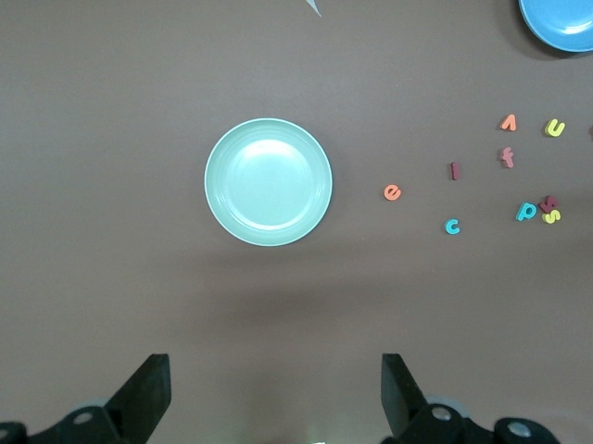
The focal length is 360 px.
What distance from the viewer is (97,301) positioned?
23.89 inches

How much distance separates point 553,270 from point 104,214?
0.763 metres

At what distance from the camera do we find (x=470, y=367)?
2.106 feet

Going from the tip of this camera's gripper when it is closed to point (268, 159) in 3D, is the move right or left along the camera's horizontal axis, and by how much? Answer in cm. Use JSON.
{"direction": "left", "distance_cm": 3.9}

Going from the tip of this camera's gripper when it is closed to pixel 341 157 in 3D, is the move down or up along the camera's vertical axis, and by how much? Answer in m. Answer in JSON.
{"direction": "up", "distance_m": 0.172}

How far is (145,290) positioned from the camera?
605mm

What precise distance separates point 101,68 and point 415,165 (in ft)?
1.676

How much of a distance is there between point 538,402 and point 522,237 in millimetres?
320

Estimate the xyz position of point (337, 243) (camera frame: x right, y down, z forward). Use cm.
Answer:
(6.4, 2.9, 59.8)

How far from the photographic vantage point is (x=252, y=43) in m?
0.541

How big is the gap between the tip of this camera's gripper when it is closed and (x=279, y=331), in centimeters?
47.4

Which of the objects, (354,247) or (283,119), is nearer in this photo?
(283,119)

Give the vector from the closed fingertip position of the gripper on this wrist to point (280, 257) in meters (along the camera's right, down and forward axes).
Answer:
(-0.022, -0.010, 0.435)

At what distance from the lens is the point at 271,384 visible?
63.9cm

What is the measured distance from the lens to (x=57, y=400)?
638 millimetres

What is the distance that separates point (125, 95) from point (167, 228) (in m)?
0.216

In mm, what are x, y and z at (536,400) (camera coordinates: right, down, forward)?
(438, 323, 657)

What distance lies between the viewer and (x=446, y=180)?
1.915 feet

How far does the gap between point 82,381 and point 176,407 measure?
0.173 meters

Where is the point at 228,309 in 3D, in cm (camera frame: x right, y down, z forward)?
(-12.1, 14.3, 61.3)

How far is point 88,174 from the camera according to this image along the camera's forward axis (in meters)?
0.570

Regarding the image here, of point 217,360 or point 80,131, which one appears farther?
point 217,360

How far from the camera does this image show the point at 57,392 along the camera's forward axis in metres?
0.635

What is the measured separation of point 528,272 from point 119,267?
0.697 meters

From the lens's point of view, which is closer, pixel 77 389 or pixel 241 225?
pixel 241 225
